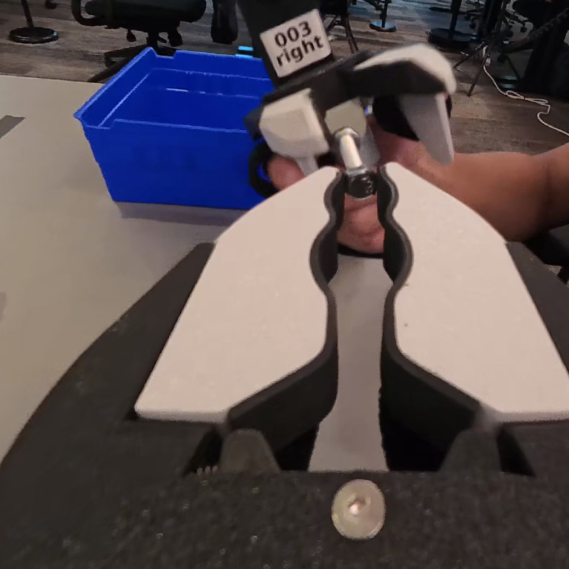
> If I'm looking through this camera, how far away is the blue plastic bin at column 170, row 127?
about 16.2 inches
> how far away is the blue plastic bin at column 170, row 127 from the point at column 408, row 99
about 11.1 inches
> What's the depth to the point at column 518, row 27?
about 129.2 inches
> Does the silver hex nut at column 359, row 183 fall at a range of less than 9.2 inches from the camera? (yes/no)
yes
> depth of the silver threaded bolt at column 346, row 147
about 5.5 inches
> Given the point at column 94, row 130 and the point at column 330, row 459, return the one farther from the camera.
the point at column 94, row 130
> How far away does the point at column 63, row 173 sit from the point where this was shot?
about 21.0 inches
